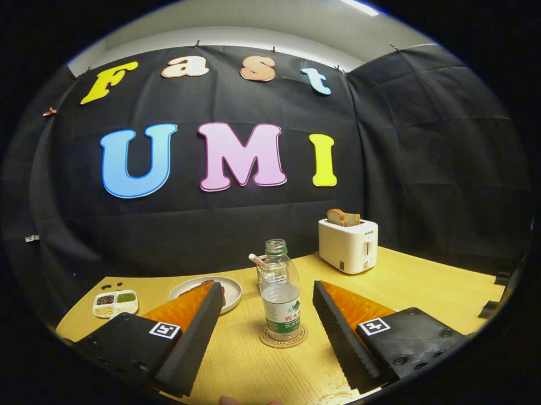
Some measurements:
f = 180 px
(1) Which is nearer to us in this shot, pixel column 316, row 118 or the uncapped bottle at column 280, row 295?
1. pixel column 316, row 118
2. the uncapped bottle at column 280, row 295
Solution: 2
(2) Which one is more in the foreground, pixel column 122, row 273 or the round coaster at column 284, row 343?
1. pixel column 122, row 273
2. the round coaster at column 284, row 343
Solution: 2
(3) Pixel column 249, row 143 is how far from the camera?
1. 68.7 cm
2. 100.4 cm
Solution: 1
(4) Q: distance between the uncapped bottle at column 280, row 295 and pixel column 328, row 106?
1. 204.1 cm
2. 108.5 cm
Solution: 2
(5) Can you see whether pixel column 328, row 106 or pixel column 185, row 206 is farther from the camera?
1. pixel column 328, row 106
2. pixel column 185, row 206
Solution: 1
(6) Camera-to-pixel column 151, row 169 range?
1. 53.5 cm
2. 27.1 cm
3. 105.4 cm
Solution: 1
